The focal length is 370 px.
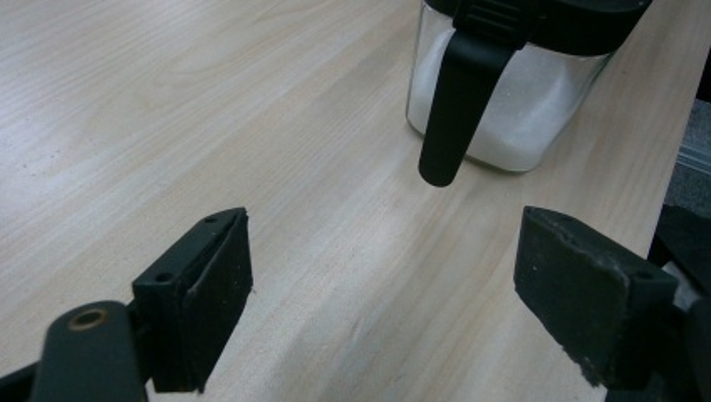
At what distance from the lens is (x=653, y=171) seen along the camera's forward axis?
0.179m

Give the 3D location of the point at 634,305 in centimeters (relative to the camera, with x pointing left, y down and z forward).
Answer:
(-4.9, 1.8, 6.4)

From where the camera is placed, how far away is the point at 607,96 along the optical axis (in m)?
0.211

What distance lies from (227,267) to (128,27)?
0.245 metres

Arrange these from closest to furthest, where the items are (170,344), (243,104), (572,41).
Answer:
1. (170,344)
2. (572,41)
3. (243,104)

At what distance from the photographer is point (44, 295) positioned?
0.457ft

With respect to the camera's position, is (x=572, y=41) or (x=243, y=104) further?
(x=243, y=104)

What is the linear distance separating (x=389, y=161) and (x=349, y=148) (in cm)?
2.2

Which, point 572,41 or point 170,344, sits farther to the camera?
point 572,41

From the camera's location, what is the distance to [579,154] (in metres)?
0.184

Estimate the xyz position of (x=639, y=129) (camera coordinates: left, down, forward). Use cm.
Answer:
(-15.4, -3.9, 19.5)

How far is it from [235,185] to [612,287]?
0.148m

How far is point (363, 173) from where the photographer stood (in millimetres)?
175

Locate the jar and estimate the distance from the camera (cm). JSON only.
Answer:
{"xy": [510, 92], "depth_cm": 14.1}

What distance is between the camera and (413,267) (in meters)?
0.149

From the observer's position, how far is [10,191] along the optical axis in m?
0.166

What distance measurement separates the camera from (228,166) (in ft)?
0.580

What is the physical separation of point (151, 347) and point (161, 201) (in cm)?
11.6
